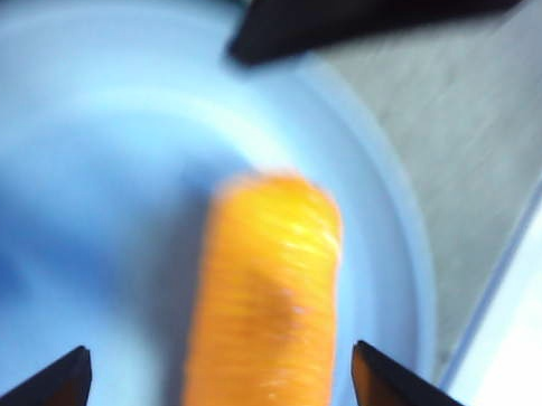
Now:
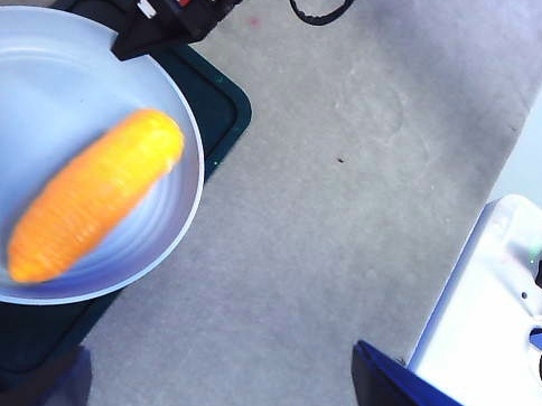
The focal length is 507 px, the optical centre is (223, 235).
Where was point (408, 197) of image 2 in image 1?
[456, 166]
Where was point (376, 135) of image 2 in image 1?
[423, 93]
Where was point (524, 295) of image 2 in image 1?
out of view
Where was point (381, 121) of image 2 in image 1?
[428, 76]
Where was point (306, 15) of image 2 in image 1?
out of view
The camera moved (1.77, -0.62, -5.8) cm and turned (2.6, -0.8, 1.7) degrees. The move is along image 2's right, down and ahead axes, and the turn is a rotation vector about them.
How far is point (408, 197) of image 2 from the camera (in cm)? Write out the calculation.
In image 1: (456, 166)
Lens distortion: small
Corrected for the turn = (456, 166) rotated by (-2.6, 0.8, -1.7) degrees = (462, 182)
Disparity in x = 462 − 408 = 54 px
Pixels from centre = 462 − 223 = 239 px
Depth = (focal length × move right − pixels from centre × move ahead) / disparity = (507 × 1.77 − 239 × (-5.8)) / 54 = (897.39 − (-1386.2)) / 54 = 2283.59 / 54 = 42.3 cm
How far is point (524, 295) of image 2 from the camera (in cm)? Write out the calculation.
In image 1: out of view, so can't triangulate
Depth ≈ 43.2 cm
